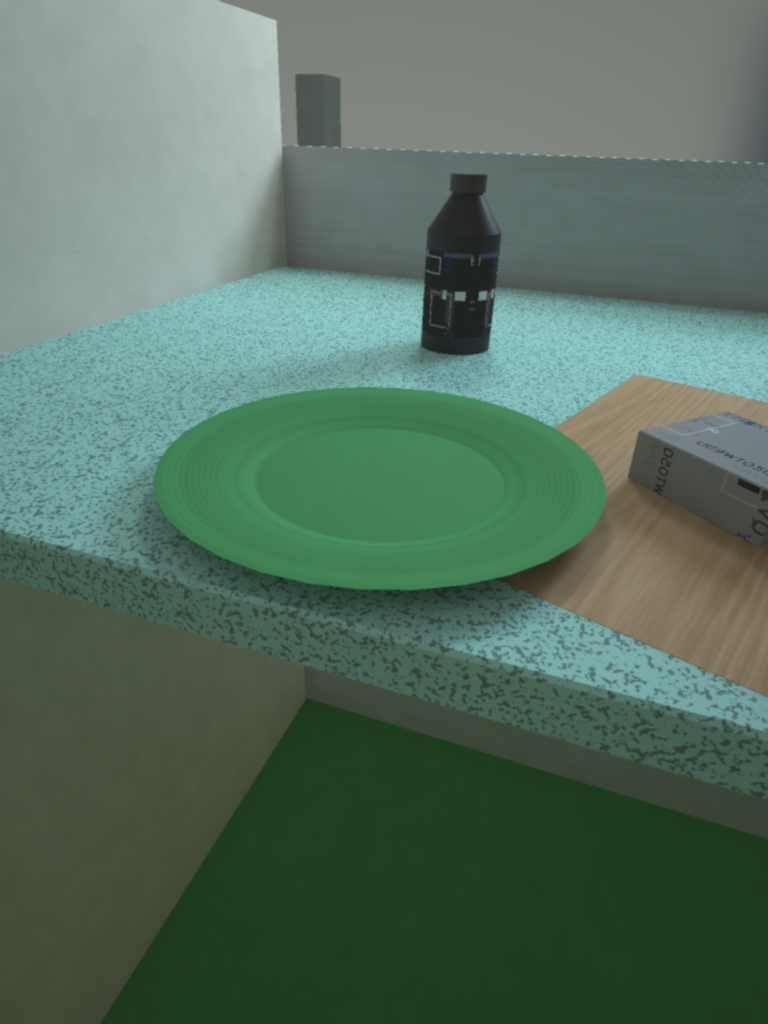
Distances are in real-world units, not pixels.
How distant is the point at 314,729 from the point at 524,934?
0.527 m

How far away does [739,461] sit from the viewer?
1.049 feet

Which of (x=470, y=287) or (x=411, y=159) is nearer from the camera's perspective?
(x=470, y=287)

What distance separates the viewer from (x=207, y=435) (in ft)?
1.212

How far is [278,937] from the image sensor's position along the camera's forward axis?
97.3 cm

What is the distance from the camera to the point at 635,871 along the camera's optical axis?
1.078 m

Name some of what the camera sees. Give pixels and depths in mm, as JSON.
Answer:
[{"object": "plate", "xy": [379, 488], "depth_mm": 338}]

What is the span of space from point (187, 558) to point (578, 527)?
0.175 metres

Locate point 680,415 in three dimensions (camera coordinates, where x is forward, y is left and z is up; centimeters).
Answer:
(45.6, -20.9, 6.8)

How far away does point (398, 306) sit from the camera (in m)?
0.731

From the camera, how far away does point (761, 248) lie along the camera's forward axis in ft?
2.438

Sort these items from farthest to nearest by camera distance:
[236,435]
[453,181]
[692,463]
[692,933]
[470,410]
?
[692,933]
[453,181]
[470,410]
[236,435]
[692,463]

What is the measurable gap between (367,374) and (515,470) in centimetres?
20.1

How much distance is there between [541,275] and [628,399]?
1.380 feet

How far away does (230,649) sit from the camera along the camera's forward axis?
1.016m

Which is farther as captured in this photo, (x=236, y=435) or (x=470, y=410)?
(x=470, y=410)

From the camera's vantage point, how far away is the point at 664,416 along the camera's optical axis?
453mm

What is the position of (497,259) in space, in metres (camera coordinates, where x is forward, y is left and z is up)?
(0.547, -0.096, 0.214)
